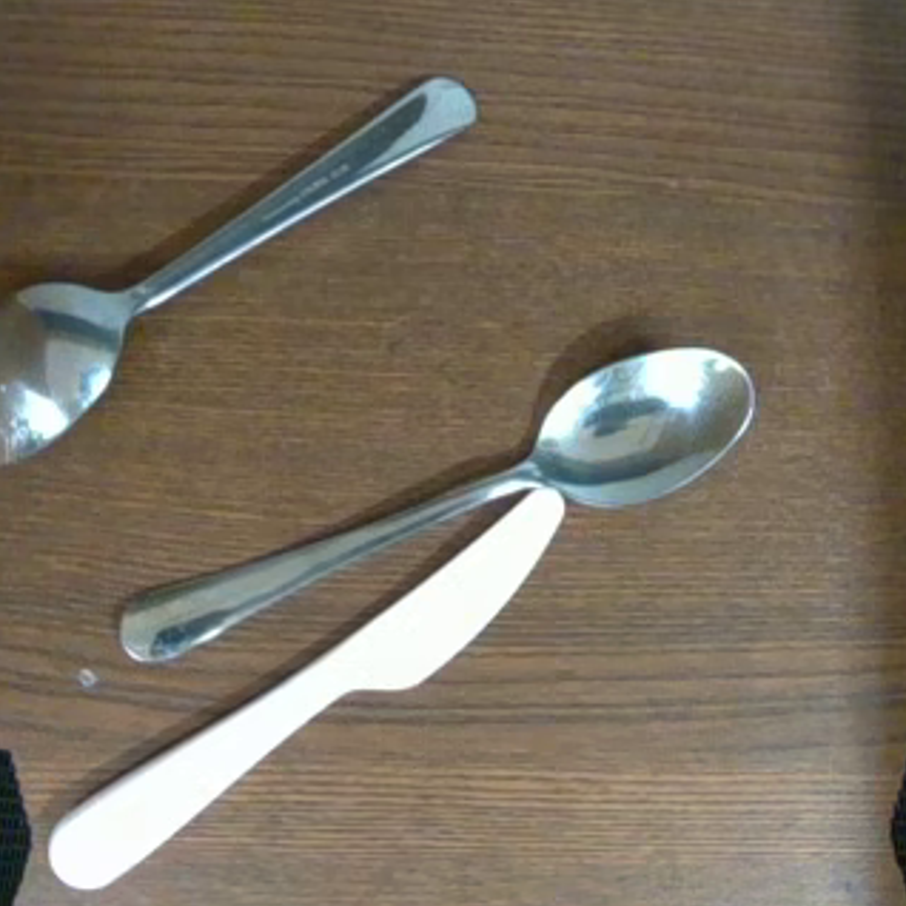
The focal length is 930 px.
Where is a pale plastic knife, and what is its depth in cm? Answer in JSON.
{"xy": [118, 824], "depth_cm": 26.3}
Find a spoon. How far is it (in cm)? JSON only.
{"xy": [645, 423], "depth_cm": 27.8}
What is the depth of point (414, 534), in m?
0.276
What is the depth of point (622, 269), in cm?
28.8
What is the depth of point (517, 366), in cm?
28.3
